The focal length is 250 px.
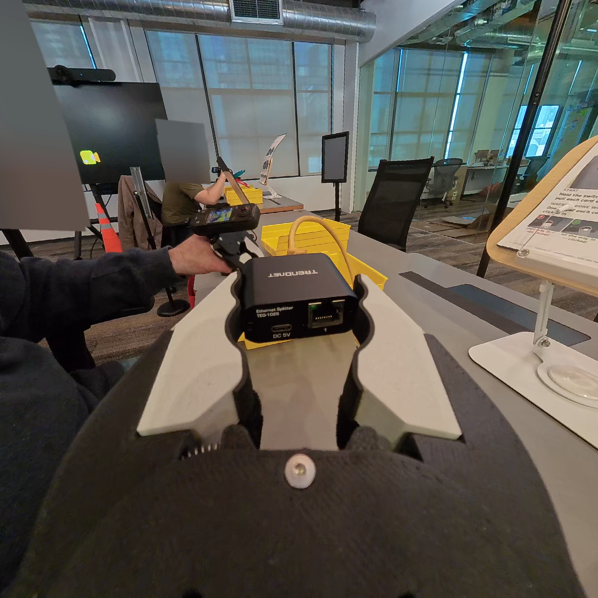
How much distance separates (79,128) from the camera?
278.3 cm

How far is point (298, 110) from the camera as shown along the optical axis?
4.646 metres

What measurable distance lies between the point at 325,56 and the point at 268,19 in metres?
1.531

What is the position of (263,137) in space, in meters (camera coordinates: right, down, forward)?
(-0.656, -2.996, 4.655)

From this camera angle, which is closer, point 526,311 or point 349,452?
point 349,452

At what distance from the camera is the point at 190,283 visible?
205.6 centimetres

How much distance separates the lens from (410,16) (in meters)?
3.230

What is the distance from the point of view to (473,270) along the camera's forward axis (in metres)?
2.401

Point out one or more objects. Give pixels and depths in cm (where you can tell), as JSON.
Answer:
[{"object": "beige cord", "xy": [322, 222]}, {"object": "black switch", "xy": [291, 288], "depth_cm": 11.7}, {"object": "grey table", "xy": [430, 318], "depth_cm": 53.2}, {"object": "empty port", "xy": [324, 315], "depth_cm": 11.5}, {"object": "white stand", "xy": [550, 252], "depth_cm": 32.8}]

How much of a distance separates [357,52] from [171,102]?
3149 millimetres

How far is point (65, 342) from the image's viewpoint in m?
0.488

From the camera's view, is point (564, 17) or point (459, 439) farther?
point (564, 17)

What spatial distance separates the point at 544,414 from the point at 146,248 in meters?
2.515

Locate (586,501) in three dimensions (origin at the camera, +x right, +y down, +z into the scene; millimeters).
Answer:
(276, 194, 240)

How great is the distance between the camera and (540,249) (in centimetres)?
33.9

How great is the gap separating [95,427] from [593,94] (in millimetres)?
6686

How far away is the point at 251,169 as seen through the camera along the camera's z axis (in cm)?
482.2

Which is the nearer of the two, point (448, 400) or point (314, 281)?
point (448, 400)
